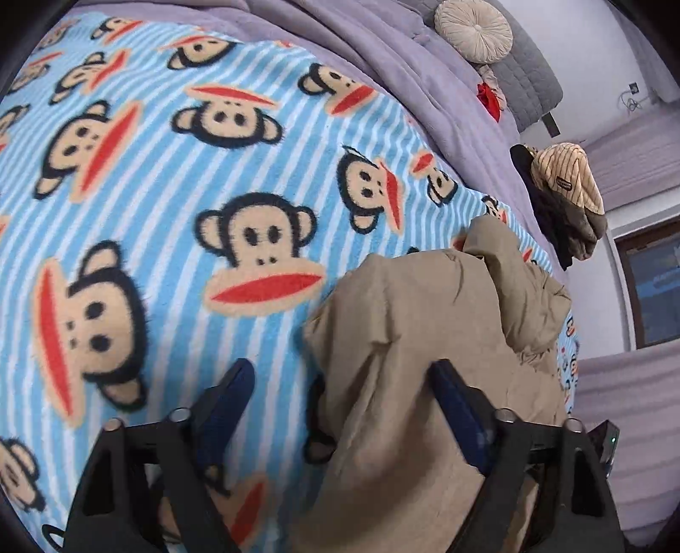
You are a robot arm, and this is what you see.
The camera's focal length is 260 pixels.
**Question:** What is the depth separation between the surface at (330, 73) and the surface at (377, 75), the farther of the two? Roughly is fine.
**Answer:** I'd say 93 mm.

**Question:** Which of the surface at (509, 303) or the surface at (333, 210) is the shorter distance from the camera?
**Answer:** It's the surface at (333, 210).

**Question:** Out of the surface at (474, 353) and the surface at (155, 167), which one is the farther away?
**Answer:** That would be the surface at (474, 353).

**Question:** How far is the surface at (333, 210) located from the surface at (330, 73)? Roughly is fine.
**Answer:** That's roughly 144 mm.

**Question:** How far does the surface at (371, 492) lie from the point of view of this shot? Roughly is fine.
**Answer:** It's 97 mm away.

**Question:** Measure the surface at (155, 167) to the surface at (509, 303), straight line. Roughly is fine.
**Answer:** 302 mm or so.

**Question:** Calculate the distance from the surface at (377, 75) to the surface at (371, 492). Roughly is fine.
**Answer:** Somewhere around 436 mm.

